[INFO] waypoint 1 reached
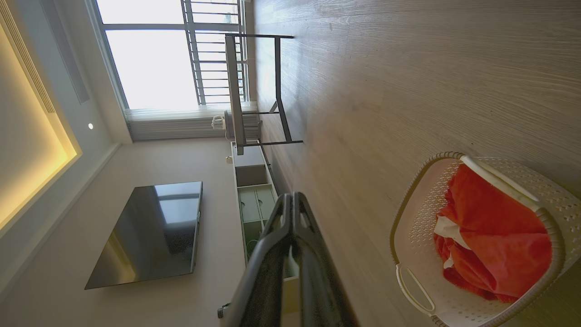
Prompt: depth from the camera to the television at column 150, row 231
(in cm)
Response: 185.2

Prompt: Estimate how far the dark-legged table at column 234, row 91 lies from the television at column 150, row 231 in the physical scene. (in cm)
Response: 141.6

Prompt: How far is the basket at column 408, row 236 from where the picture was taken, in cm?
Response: 46.2

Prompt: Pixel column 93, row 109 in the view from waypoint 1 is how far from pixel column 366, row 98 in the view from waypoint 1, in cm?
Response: 351.8

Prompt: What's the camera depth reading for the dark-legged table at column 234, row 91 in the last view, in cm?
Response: 129.7

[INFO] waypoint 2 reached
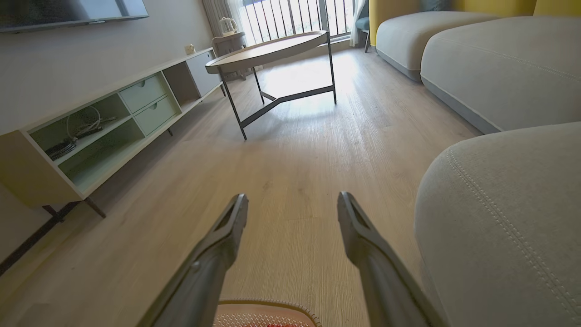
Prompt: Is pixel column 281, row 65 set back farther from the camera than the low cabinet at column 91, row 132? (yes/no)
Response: Yes

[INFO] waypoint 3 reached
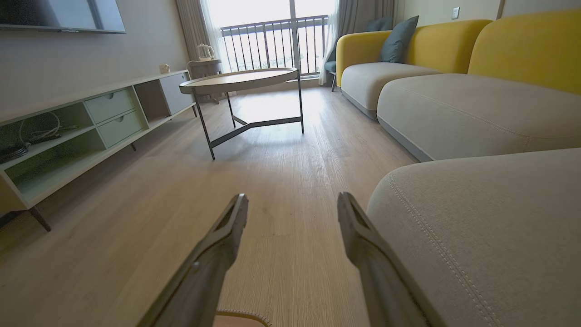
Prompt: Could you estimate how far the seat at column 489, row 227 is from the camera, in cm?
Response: 28.0

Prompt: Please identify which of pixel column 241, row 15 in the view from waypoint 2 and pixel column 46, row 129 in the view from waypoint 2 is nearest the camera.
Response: pixel column 46, row 129 in the view from waypoint 2

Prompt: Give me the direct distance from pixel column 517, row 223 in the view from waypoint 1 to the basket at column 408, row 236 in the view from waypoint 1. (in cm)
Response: 18.2

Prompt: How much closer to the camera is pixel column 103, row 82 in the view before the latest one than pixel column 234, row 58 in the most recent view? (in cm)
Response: 179.6

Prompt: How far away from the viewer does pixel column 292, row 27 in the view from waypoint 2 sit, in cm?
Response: 310.6

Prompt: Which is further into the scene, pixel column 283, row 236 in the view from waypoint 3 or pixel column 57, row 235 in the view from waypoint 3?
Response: pixel column 57, row 235 in the view from waypoint 3

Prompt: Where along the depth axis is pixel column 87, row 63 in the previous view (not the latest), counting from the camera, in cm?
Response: 141.0

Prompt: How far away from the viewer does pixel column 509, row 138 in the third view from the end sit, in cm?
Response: 38.7

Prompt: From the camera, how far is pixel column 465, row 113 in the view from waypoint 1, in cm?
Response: 46.4

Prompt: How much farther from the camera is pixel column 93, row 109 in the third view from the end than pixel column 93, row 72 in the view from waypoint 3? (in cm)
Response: 122.2

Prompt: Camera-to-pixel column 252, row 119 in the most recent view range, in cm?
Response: 212.8

